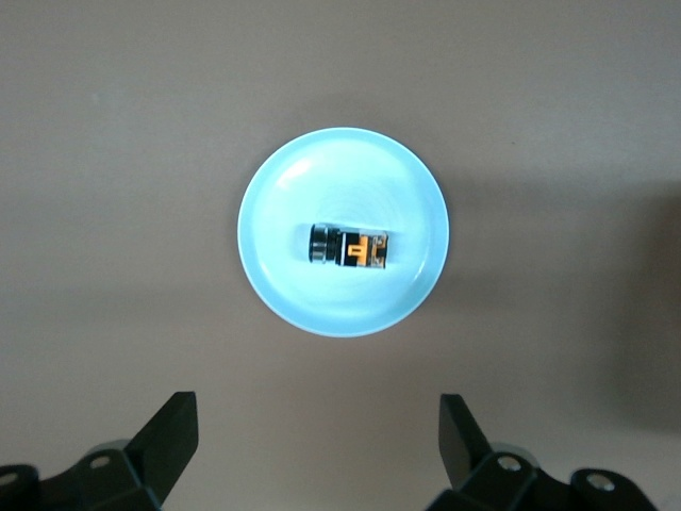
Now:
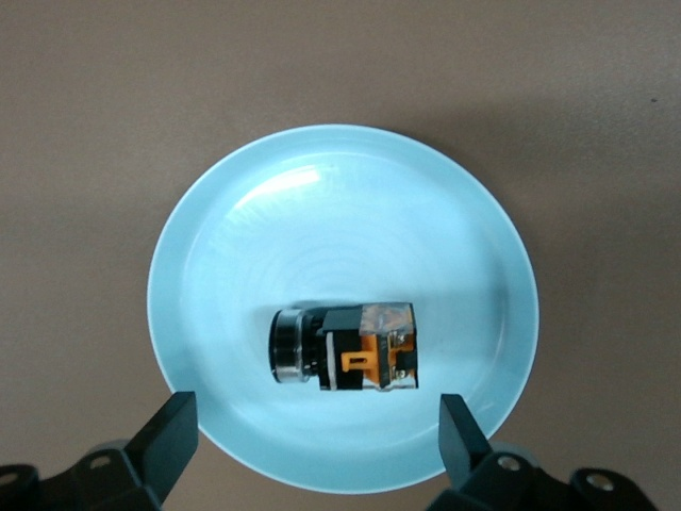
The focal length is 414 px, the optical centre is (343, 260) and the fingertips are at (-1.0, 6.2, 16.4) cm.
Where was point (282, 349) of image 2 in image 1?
[316, 244]
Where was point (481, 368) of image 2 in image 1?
[418, 264]
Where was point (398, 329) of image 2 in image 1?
[378, 235]
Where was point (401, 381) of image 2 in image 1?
[377, 264]
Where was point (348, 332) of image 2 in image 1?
[353, 234]
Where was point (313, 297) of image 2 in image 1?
[330, 221]
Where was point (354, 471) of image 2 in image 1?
[344, 322]
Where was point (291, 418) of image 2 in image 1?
[313, 286]
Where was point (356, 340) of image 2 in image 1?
[357, 239]
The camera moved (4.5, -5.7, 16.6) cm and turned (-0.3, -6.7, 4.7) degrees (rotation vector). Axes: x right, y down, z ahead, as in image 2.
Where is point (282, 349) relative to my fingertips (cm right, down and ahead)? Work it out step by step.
Same point in image 1: (316, 244)
Lens distortion: small
With the camera's turn undone = (316, 244) rotated by (0.3, 6.7, -4.7) degrees = (363, 242)
Disparity in y = 242 - 349 = -107 px
Pixels from centre = 242 - 260 = -18 px
Depth = (focal length * move down - pixels from centre * move ahead) / disparity = (414 * (-5.7) - (-18) * 16.6) / (-107) = (-2359.8 - (-298.8)) / (-107) = -2061 / (-107) = 19.3 cm
Right of the camera = (x - centre x) * depth / focal length = (282 - 343) * 19.3 / 414 = -2.8 cm
Down from the camera = (y - centre y) * depth / focal length = (349 - 260) * 19.3 / 414 = 4.1 cm
From the fingertips = (right, down, depth) - fingertips = (-2.8, 4.1, 19.3) - (-1.0, 6.2, 16.4) = (-1.8, -2.1, 2.9) cm
Would the fingertips close on that exact spot? no
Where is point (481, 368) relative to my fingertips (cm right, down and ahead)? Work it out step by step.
Same point in image 1: (418, 264)
Lens distortion: small
With the camera's turn undone = (418, 264) rotated by (0.3, 6.7, -4.7) degrees = (469, 254)
Disparity in y = 254 - 368 = -114 px
Pixels from centre = 254 - 260 = -6 px
Depth = (focal length * move down - pixels from centre * move ahead) / disparity = (414 * (-5.7) - (-6) * 16.6) / (-114) = (-2359.8 - (-99.6)) / (-114) = -2260.2 / (-114) = 19.8 cm
Right of the camera = (x - centre x) * depth / focal length = (481 - 343) * 19.8 / 414 = 6.6 cm
Down from the camera = (y - centre y) * depth / focal length = (368 - 260) * 19.8 / 414 = 5.2 cm
From the fingertips = (right, down, depth) - fingertips = (6.6, 5.2, 19.8) - (-1.0, 6.2, 16.4) = (7.6, -1.0, 3.4) cm
Would the fingertips close on that exact spot? no
